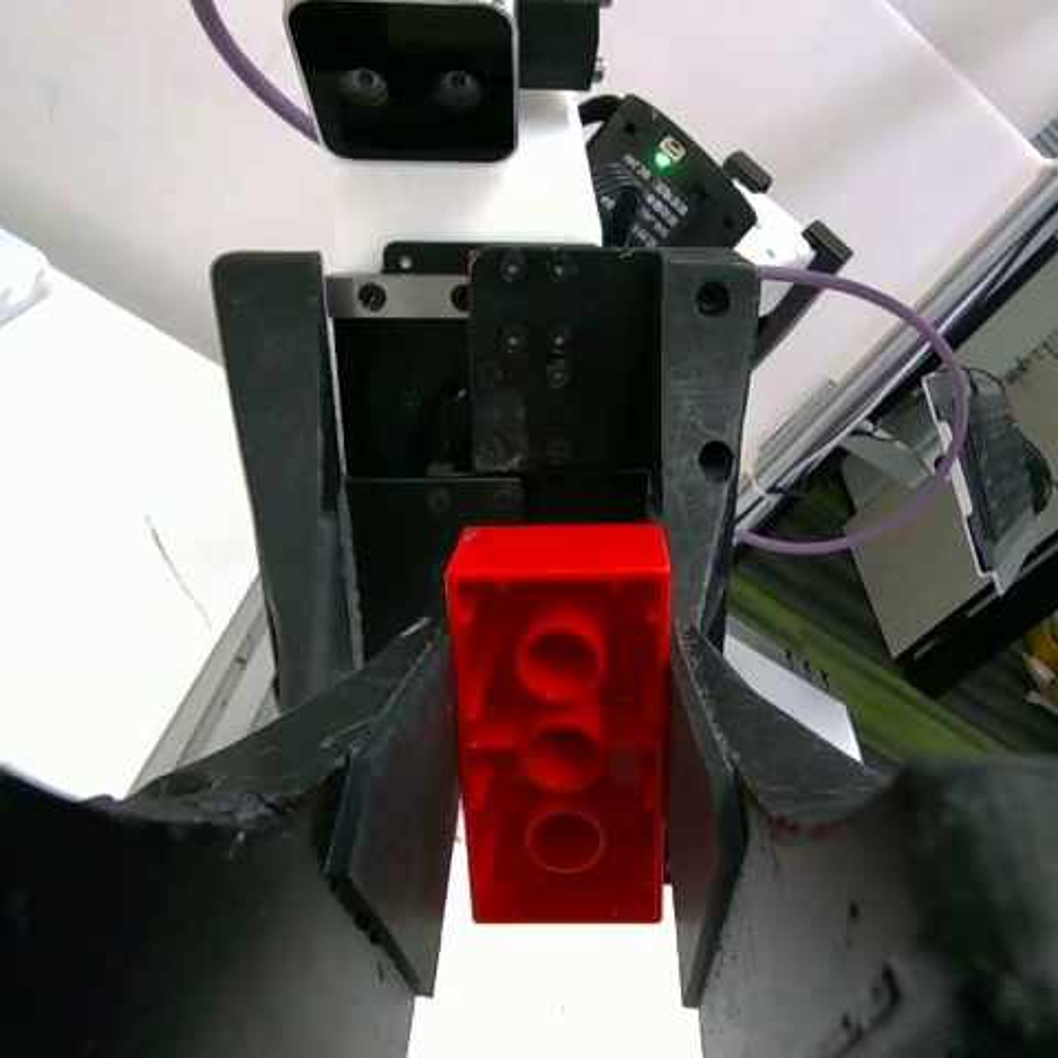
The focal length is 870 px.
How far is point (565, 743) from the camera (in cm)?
13.1
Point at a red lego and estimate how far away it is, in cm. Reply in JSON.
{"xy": [558, 607], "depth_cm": 12.5}
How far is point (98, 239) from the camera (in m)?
0.749
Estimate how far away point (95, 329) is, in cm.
69.8
